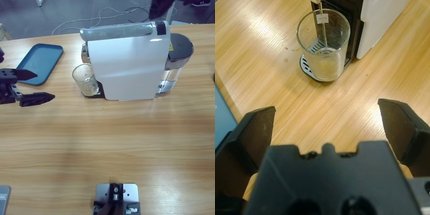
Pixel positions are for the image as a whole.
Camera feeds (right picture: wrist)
- Depth reading at the spot at pixel [263, 61] in cm? Return JSON.
- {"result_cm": 30.9}
- Estimate the camera's range to the spot at pixel [249, 137]. In cm, please. Return JSON.
- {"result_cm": 8.2}
- I'd like to know which is nearer the camera: the spot at pixel [272, 48] or the white coffee machine @ [377, 18]. Return JSON.
- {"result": "white coffee machine @ [377, 18]"}
- Work out how far the spot at pixel [259, 135] is from the camera's viewpoint. In cm, please. Return JSON.
- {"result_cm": 9.3}
- What's nearer the camera in this picture, the spot at pixel [250, 171] or the spot at pixel [384, 78]? Return JSON.
- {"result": "spot at pixel [250, 171]"}
- How much distance separates the camera from the spot at pixel [326, 164] in cm? Return JSON.
- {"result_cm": 5.1}
- How distant is the spot at pixel [249, 137] from the white coffee machine @ [377, 18] in cm? Return JSON.
- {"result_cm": 23.7}
- What's the distance between the spot at pixel [263, 61] and the spot at pixel [326, 164] in cm? Return JSON.
- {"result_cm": 31.6}
